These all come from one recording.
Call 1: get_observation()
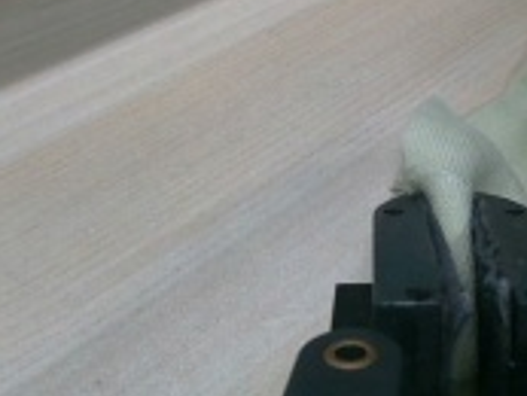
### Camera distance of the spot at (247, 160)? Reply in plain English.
From the lens, the spot at (247, 160) is about 0.183 m away.

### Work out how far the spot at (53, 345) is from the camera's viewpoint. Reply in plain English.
The camera's distance to the spot at (53, 345) comes out to 0.157 m.

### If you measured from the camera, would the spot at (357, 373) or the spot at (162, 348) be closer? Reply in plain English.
Of the two, the spot at (357, 373) and the spot at (162, 348), the one nearest the camera is the spot at (357, 373).

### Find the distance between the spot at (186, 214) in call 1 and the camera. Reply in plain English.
From the lens, the spot at (186, 214) in call 1 is about 0.174 m away.

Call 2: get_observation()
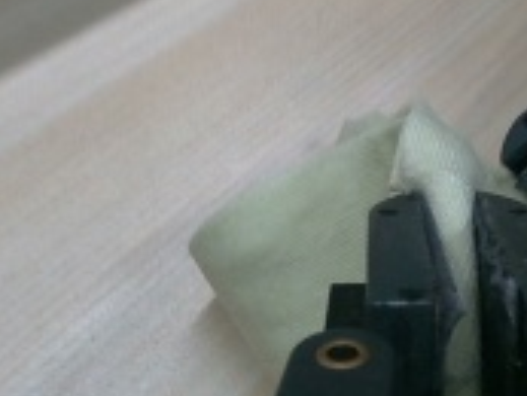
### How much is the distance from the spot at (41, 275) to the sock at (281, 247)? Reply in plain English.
A straight line from the spot at (41, 275) to the sock at (281, 247) would be 0.065 m long.

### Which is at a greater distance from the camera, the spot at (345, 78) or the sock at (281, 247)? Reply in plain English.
Checking the spot at (345, 78) against the sock at (281, 247), the farther from the camera turns out to be the spot at (345, 78).

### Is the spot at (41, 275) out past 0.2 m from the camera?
No.

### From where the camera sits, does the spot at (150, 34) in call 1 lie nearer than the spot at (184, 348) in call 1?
No.

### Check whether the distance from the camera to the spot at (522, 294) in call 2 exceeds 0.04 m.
Yes.

